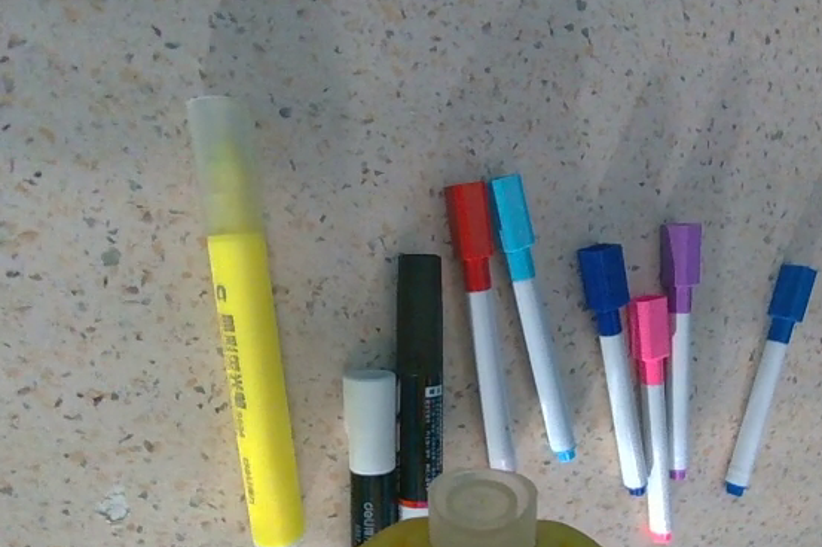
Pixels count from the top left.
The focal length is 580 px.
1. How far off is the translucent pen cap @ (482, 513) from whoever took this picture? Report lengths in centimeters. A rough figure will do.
I'd estimate 9 centimeters.
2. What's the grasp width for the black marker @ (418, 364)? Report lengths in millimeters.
The black marker @ (418, 364): about 14 millimeters.
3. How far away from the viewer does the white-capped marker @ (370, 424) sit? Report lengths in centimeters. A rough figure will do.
The white-capped marker @ (370, 424) sits about 18 centimeters away.
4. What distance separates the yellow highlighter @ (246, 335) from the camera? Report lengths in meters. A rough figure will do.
Around 0.16 meters.
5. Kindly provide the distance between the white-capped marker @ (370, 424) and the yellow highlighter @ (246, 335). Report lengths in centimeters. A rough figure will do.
Looks like 5 centimeters.
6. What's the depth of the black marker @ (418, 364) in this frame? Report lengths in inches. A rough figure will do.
Looks like 7 inches.
